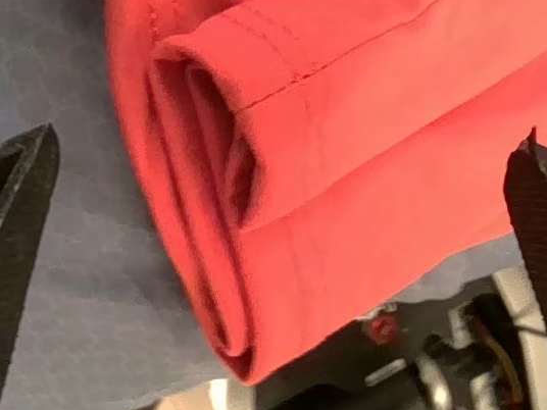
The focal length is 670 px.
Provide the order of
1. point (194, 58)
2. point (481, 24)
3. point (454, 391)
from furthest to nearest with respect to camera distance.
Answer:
point (454, 391), point (481, 24), point (194, 58)

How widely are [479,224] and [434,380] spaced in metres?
0.555

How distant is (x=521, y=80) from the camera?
186 mm

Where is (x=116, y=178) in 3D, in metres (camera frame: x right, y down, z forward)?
(-0.035, -0.006, 0.146)

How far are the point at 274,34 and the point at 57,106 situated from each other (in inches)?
1.86

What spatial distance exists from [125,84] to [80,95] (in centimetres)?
1.3

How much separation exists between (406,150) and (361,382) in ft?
1.620

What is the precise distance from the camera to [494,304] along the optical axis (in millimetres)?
687

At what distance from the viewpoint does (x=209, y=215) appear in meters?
0.145

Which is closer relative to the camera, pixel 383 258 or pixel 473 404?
pixel 383 258

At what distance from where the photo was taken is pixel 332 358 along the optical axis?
0.597m

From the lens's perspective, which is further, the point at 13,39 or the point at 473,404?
the point at 473,404

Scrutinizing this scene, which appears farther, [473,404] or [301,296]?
[473,404]

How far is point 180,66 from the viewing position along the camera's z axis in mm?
133

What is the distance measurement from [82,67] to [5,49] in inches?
0.62

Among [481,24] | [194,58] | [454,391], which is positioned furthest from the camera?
[454,391]

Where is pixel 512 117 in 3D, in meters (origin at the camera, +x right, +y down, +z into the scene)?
(0.064, -0.024, 0.183)

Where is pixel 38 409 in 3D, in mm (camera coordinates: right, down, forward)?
(-61, 53, 169)

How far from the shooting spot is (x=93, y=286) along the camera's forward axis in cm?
15.3

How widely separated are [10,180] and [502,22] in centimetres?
12.1

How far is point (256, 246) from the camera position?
15.1 centimetres

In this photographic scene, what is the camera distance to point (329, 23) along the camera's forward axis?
0.139 meters

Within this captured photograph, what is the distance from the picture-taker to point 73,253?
0.147 m
